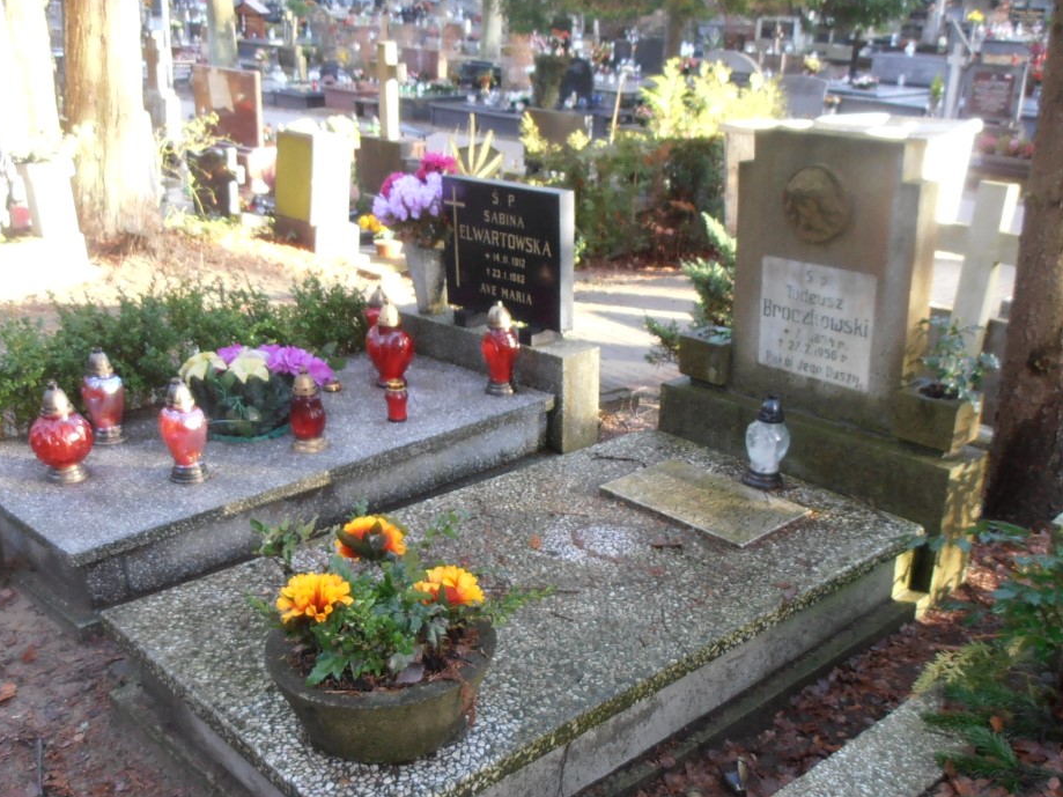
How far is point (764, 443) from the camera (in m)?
3.260
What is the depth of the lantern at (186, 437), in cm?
323.6
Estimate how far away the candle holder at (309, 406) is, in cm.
352.6
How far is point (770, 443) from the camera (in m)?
3.260
